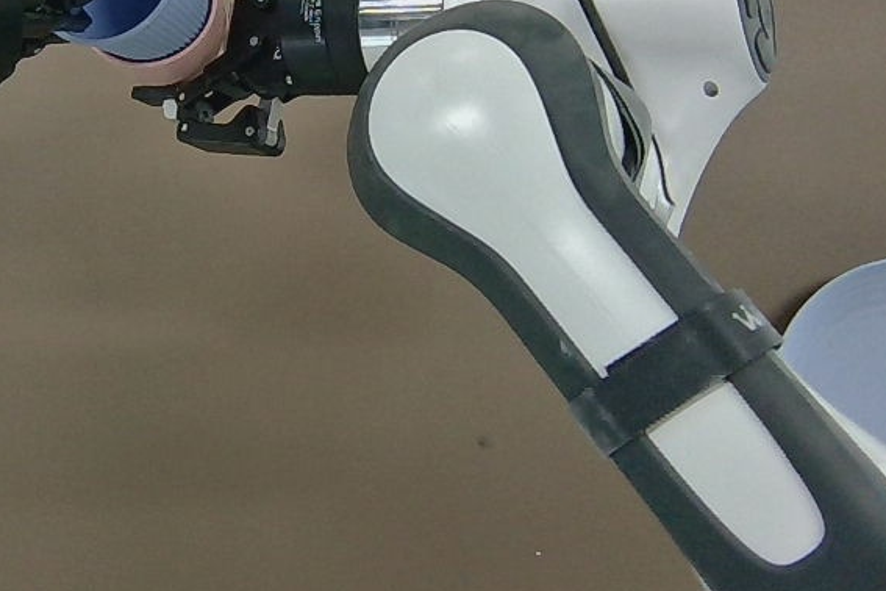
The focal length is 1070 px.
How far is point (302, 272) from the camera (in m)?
0.85
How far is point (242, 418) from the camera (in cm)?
83.9
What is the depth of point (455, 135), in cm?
37.3
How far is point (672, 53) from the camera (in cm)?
44.2
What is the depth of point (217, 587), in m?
0.82
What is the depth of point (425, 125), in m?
0.38
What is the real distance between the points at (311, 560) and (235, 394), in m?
0.14
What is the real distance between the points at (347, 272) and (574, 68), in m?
0.49
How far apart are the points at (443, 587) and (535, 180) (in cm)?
55.4
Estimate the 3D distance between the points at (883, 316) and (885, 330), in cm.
1.2
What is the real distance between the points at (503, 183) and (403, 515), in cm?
53.2
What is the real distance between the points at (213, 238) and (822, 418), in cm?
56.9
